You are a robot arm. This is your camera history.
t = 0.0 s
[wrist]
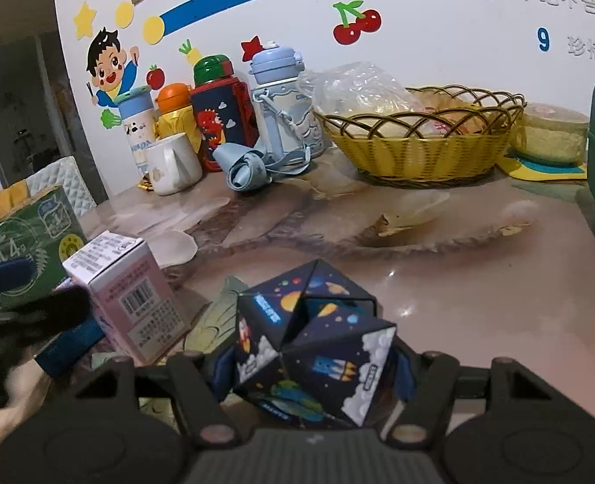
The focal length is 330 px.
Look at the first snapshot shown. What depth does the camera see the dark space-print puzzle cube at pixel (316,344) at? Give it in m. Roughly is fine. 0.10
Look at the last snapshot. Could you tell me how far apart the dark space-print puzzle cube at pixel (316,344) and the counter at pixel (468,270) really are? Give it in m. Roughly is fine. 0.14
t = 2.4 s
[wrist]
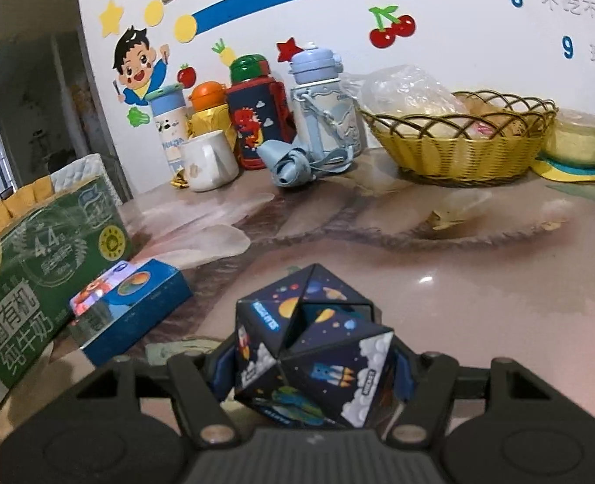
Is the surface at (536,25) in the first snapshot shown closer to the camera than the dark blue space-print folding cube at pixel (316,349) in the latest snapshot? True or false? false
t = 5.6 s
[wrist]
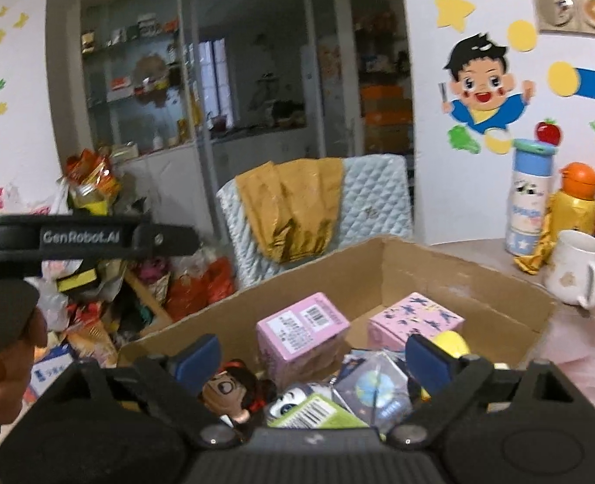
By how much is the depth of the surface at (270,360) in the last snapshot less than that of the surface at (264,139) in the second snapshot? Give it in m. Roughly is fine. 0.26
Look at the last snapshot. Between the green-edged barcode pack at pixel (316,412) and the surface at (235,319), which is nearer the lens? green-edged barcode pack at pixel (316,412)
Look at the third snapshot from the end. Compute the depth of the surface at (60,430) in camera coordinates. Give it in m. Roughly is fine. 0.04
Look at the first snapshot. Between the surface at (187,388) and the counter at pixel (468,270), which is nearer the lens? surface at (187,388)
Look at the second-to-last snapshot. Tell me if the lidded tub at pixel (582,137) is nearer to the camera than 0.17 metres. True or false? false
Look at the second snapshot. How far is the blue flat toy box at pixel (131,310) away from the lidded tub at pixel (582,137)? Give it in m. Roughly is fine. 0.51
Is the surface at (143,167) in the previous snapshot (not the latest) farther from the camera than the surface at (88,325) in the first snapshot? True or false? true
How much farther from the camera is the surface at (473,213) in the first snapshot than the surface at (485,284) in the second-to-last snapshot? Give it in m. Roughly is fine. 0.07
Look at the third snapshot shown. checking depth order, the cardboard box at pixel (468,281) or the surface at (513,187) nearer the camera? cardboard box at pixel (468,281)
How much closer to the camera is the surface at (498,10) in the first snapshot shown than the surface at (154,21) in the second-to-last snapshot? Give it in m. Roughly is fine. 0.24
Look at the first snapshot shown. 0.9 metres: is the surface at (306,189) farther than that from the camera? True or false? false
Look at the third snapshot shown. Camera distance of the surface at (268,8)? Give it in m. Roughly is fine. 2.69
